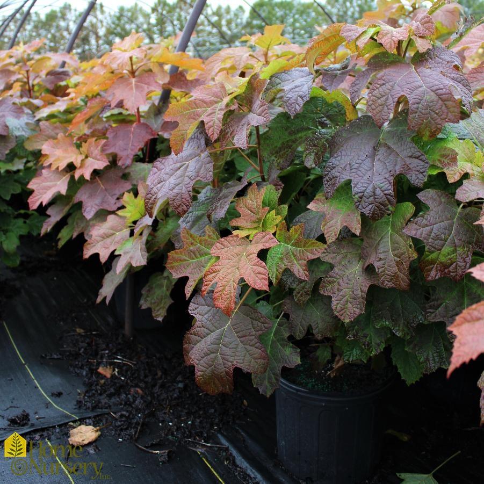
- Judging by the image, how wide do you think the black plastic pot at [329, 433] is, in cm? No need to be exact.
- 26 cm or so.
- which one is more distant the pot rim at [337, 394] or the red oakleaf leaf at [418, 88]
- The pot rim lies farther out.
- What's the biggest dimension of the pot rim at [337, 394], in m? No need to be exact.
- 0.27 m or so.
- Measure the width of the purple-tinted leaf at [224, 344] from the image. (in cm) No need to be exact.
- Just about 20 cm.
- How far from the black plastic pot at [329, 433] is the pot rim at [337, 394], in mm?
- About 112 mm.
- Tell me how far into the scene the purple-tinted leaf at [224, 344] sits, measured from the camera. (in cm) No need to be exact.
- The depth is 160 cm.
